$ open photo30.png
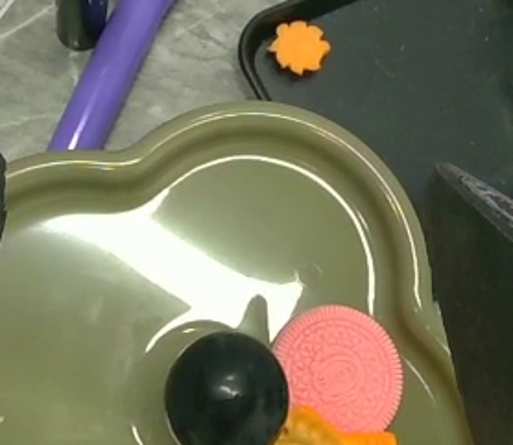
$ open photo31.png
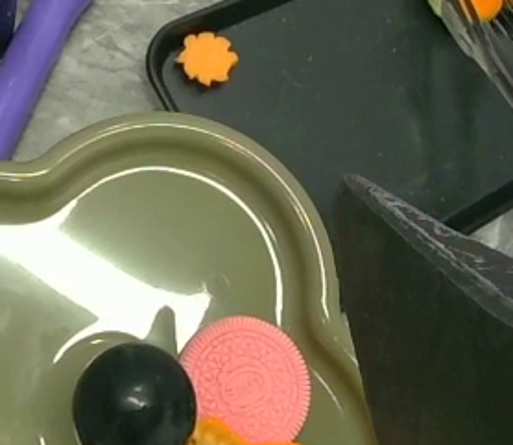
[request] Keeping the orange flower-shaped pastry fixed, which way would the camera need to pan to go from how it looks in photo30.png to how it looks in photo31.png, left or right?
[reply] right
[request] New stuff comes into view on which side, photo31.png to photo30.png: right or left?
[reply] left
